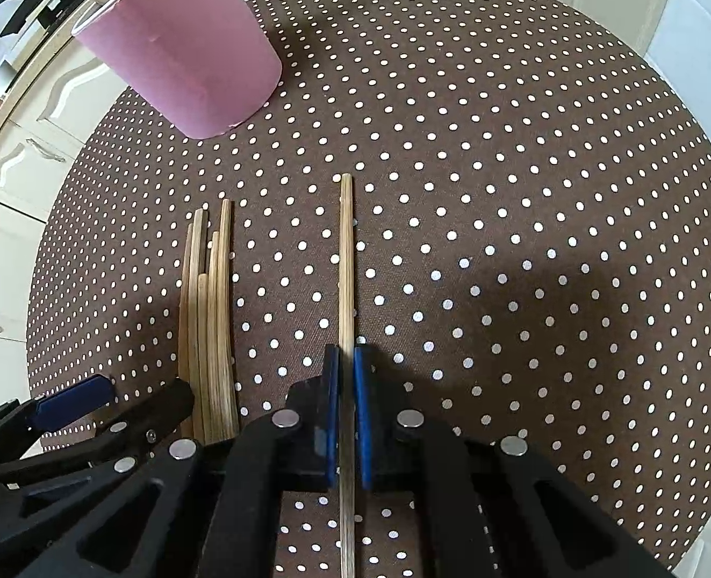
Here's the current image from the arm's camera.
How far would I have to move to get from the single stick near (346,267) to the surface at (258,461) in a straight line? 82 mm
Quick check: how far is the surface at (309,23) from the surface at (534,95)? 154 mm
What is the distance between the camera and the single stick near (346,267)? 129 mm
